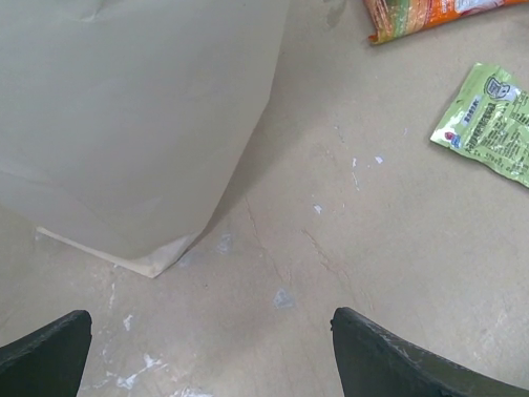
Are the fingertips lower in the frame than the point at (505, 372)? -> no
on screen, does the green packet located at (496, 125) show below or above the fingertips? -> above
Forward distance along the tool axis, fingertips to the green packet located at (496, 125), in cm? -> about 23.4 cm
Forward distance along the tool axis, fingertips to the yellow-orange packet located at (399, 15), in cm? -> about 32.0 cm
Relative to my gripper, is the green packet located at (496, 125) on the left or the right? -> right
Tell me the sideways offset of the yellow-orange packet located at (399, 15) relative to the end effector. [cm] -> right 16.1 cm
